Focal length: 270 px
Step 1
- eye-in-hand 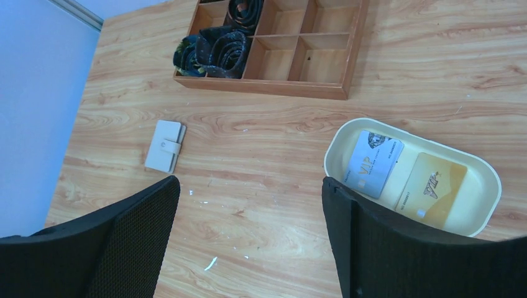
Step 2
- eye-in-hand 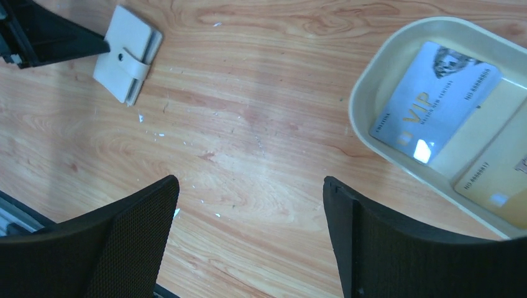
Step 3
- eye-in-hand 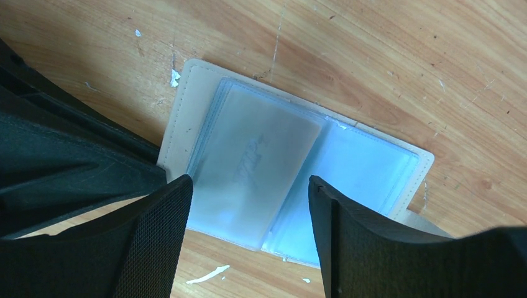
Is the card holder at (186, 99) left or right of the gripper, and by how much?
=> Left: 3 centimeters.
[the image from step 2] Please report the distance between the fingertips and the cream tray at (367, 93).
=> Approx. 13 centimeters.
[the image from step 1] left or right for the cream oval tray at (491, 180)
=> Right.
